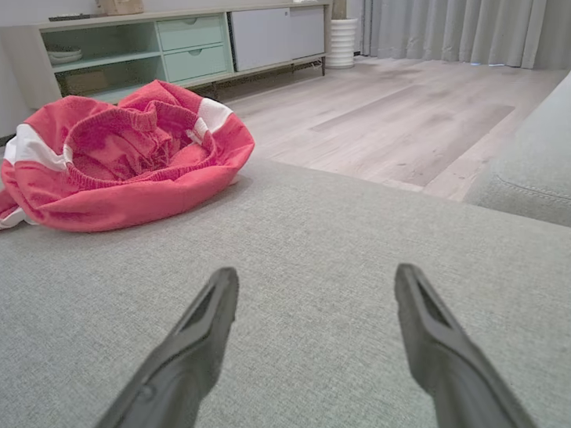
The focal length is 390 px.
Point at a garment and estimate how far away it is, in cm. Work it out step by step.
Location: (118, 158)
Edges: (2, 179), (249, 133)
Apparent size = √((249 − 2)² + (179 − 133)²) = 251 px
Physical size ≈ 24.1 cm
Depth = focal length × physical size / apparent size = 390 × 24.1 / 251 = 37.4 cm
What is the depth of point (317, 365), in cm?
20.3
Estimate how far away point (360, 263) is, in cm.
27.7
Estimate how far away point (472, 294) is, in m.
0.241
